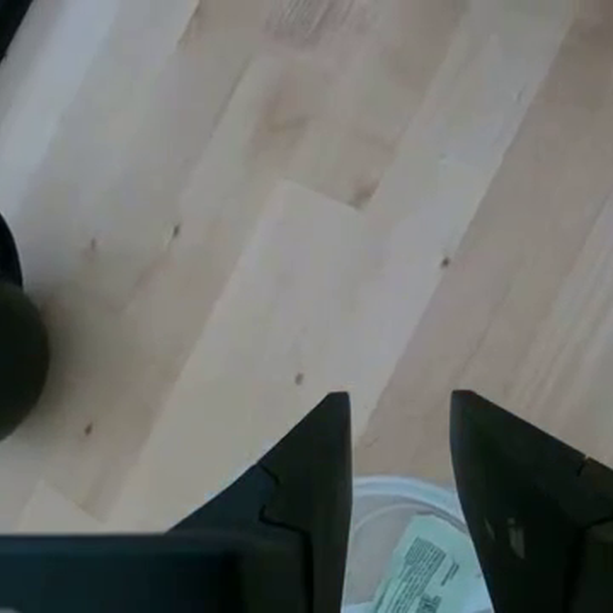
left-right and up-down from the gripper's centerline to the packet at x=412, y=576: 0.7 in to the right / 4.8 in down.
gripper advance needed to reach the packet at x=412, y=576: 3.0 in.
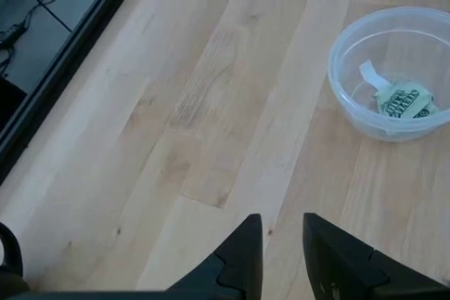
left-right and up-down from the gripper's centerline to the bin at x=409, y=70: 4.9 in to the right / 1.9 in up.
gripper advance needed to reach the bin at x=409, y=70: 6.8 in.
